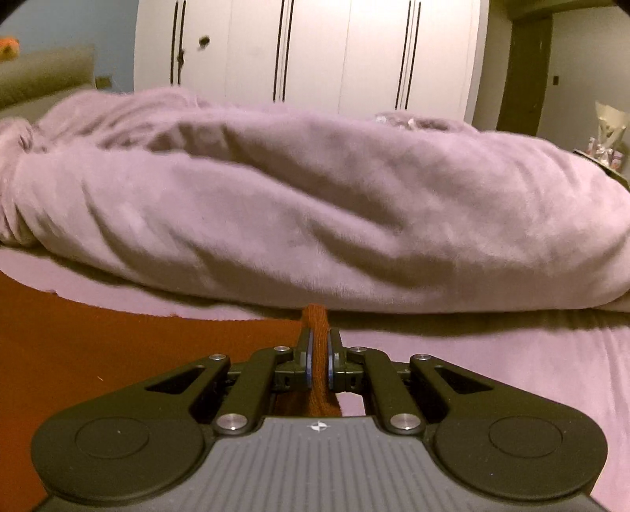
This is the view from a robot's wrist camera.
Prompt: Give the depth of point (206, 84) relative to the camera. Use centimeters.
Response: Around 167.2cm.

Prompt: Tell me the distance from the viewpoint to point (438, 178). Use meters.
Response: Its depth is about 0.210m.

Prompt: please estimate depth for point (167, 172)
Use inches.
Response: I'd estimate 10.3in.

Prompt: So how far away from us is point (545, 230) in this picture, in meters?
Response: Roughly 0.197m from the viewpoint.

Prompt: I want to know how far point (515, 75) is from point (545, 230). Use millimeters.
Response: Roughly 3729mm.

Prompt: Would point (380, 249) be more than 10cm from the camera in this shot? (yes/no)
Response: yes

